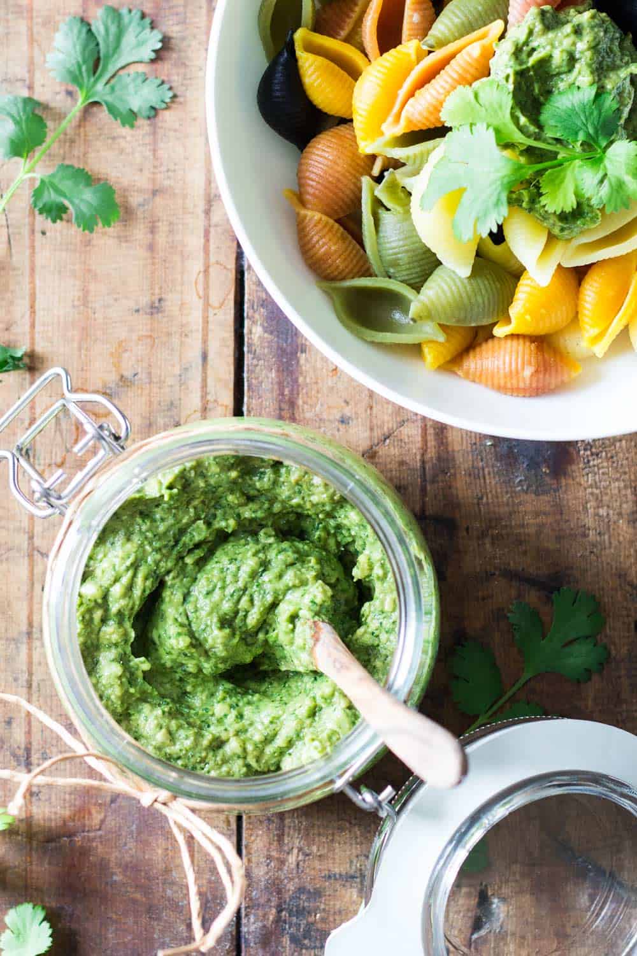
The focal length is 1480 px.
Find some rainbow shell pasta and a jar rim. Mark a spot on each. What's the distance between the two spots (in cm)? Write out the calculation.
Rainbow shell pasta: pixel (516, 366), depth: about 38.5 cm
Jar rim: pixel (264, 447), depth: about 37.9 cm
Offset in the image plane: about 6.9 cm
Depth offset = 38.5 - 37.9 = 0.6 cm
Straight-line distance = sqrt(offset in the image plane^2 + depth offset^2) = sqrt(6.9^2 + 0.6^2) = 6.9 cm
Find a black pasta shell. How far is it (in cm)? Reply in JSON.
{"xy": [288, 99], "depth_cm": 38.8}
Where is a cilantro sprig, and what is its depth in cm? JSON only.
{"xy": [537, 657], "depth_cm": 41.9}
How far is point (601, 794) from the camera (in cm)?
39.4
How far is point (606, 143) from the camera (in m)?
0.356
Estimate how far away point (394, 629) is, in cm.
38.7
